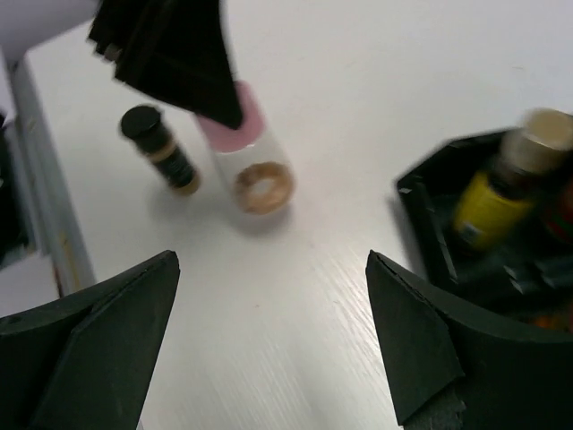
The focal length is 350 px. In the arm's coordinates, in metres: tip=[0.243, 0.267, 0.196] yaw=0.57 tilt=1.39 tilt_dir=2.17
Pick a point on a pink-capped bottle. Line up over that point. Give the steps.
Pink-capped bottle: at (252, 161)
Spot straight below the gripper: (307, 338)
Gap right in the image ≈ -0.033 m
Gap up in the image ≈ 0.119 m
Image right, in the arm's axes = (cos(yaw), sin(yaw)) = (cos(0.57), sin(0.57)) = (0.842, 0.540)
Image up, in the arm's axes = (-sin(yaw), cos(yaw)) = (-0.540, 0.842)
Move = gap right * image right + gap up * image up = -0.033 * (0.842, 0.540) + 0.119 * (-0.540, 0.842) = (-0.092, 0.082) m
Goal = tip + move = (0.243, 0.267) + (-0.092, 0.082) = (0.151, 0.349) m
Distance to move = sqrt((-0.092)^2 + 0.082^2) = 0.123 m
Lined up already (within 0.02 m)? 0.123 >= 0.02, so no
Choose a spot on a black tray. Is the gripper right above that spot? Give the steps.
Black tray: at (528, 269)
Spot straight below the gripper: (307, 338)
Gap right in the image ≈ 0.154 m
Gap up in the image ≈ 0.026 m
Image right, in the arm's axes = (cos(yaw), sin(yaw)) = (cos(0.57), sin(0.57)) = (0.842, 0.540)
Image up, in the arm's axes = (-sin(yaw), cos(yaw)) = (-0.540, 0.842)
Move = gap right * image right + gap up * image up = 0.154 * (0.842, 0.540) + 0.026 * (-0.540, 0.842) = (0.116, 0.105) m
Goal = tip + move = (0.243, 0.267) + (0.116, 0.105) = (0.359, 0.372) m
Distance to move = sqrt(0.116^2 + 0.105^2) = 0.156 m
Lined up (within 0.02 m)? 0.156 >= 0.02, so no
